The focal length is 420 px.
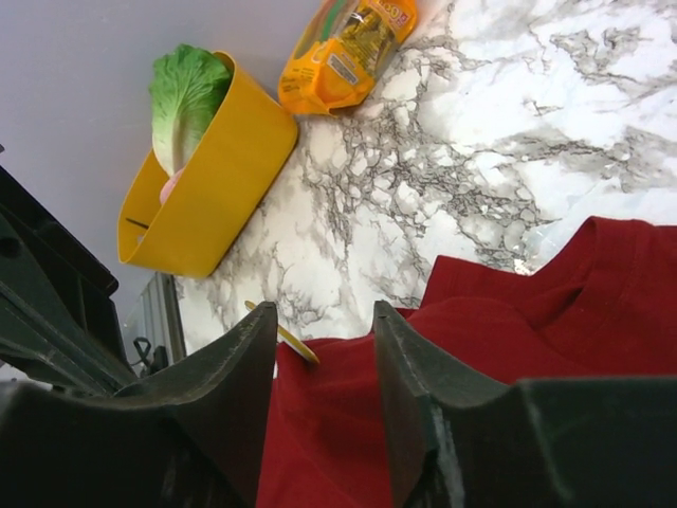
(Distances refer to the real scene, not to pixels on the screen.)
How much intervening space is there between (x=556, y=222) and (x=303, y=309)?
0.256 m

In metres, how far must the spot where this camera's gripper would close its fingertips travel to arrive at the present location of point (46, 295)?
0.115

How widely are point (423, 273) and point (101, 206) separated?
0.593 meters

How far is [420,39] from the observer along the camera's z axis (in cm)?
45.4

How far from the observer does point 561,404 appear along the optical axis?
1.27 inches

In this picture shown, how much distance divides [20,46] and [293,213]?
1.391ft

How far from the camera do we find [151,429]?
4.9 centimetres

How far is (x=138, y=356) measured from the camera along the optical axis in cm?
71.2

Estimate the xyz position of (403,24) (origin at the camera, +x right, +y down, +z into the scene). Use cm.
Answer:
(6.9, -25.5, 45.4)

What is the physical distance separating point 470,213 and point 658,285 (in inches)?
5.37

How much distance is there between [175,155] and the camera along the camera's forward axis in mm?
559

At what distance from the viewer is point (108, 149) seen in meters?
0.645

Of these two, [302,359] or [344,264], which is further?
[344,264]

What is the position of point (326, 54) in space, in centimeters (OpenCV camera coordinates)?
(-1.6, -21.6, 44.2)

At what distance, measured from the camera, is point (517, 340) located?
0.229 m

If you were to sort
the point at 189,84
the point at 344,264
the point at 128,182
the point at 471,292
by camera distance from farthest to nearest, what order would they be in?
1. the point at 128,182
2. the point at 189,84
3. the point at 344,264
4. the point at 471,292

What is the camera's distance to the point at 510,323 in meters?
0.236

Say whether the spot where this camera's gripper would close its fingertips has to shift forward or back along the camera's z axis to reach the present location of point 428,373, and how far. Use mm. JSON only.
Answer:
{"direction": "back", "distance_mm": 66}

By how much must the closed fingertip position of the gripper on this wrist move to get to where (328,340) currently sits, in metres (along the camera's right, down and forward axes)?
(-0.006, 0.056, 0.227)

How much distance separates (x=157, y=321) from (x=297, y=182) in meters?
0.378

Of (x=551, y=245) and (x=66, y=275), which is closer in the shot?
(x=66, y=275)

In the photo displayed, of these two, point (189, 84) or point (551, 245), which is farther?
point (189, 84)

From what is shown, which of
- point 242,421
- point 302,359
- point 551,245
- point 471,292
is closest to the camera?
point 242,421

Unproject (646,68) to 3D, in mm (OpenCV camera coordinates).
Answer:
(199, -122, 267)

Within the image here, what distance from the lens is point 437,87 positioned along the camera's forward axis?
0.406 metres

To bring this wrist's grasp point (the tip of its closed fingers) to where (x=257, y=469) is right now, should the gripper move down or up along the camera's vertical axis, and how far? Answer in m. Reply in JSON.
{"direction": "down", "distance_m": 0.035}

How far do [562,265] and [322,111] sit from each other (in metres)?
0.330
